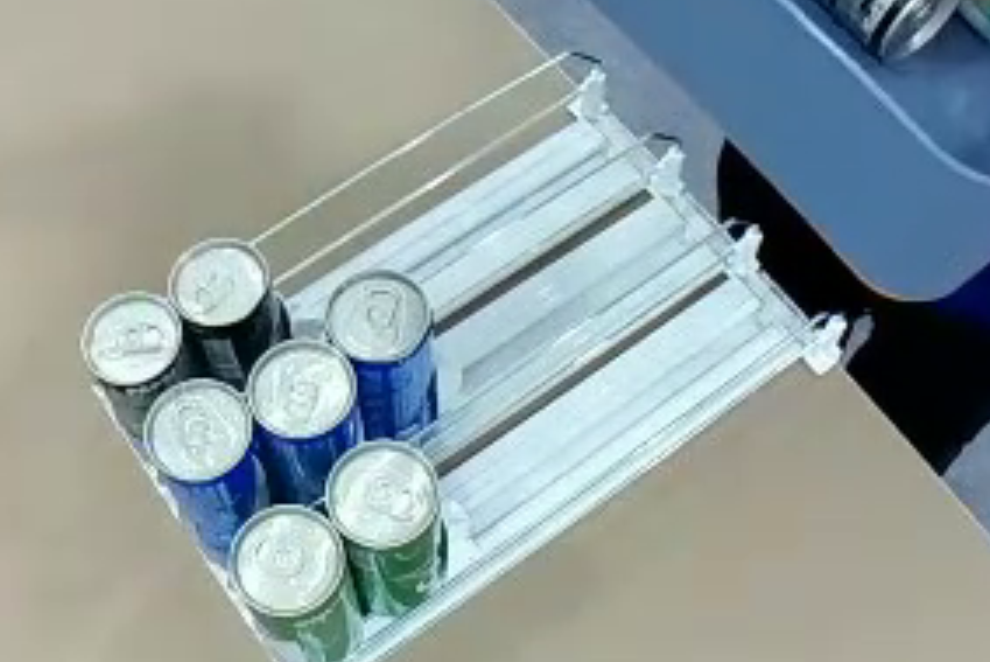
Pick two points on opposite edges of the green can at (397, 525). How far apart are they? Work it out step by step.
True size ≈ 4.6 cm
Edge pixels: (343, 535), (443, 518)
Apparent size = √((443 - 343)² + (535 - 518)²) = 101 px
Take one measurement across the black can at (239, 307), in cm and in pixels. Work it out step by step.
True size ≈ 4.8 cm
Edge pixels: (187, 329), (274, 293)
Apparent size = √((274 - 187)² + (329 - 293)²) = 94 px
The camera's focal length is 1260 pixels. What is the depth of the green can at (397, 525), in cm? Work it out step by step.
Distance from the camera = focal length · true size / apparent size = 1260 · 4.6 / 101 = 57.4 cm
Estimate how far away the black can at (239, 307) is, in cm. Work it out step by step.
Distance from the camera = focal length · true size / apparent size = 1260 · 4.8 / 94 = 64.3 cm
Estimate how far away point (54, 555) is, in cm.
69.9
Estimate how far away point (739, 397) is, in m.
0.738
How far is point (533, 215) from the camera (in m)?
0.791
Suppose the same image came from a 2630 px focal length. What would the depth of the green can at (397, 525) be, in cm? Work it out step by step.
Distance from the camera = focal length · true size / apparent size = 2630 · 4.6 / 101 = 119.8 cm
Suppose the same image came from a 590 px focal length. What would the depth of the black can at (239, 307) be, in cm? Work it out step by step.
Distance from the camera = focal length · true size / apparent size = 590 · 4.8 / 94 = 30.1 cm
